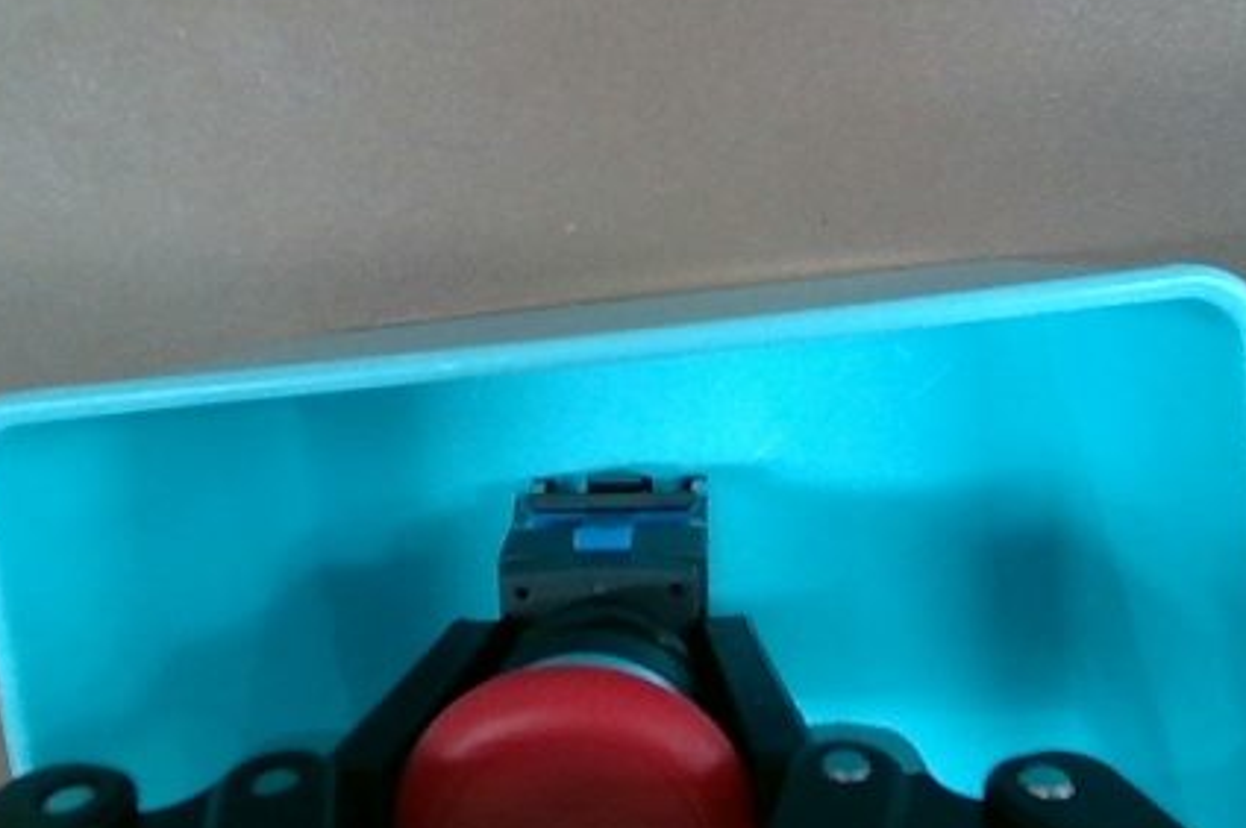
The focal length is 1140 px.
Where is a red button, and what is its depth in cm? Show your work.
Position in the image: (577, 805)
Edges: (401, 803), (750, 803)
Size in the image = 750 - 401 = 349 px
Actual size ≈ 3.6 cm
Depth = focal length × actual size / size in the image = 1140 × 3.6 / 349 = 11.8 cm
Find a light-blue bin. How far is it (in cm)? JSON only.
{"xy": [1000, 477], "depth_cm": 18.6}
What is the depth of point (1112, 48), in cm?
18.2
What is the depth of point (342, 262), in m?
0.194
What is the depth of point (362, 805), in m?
0.112
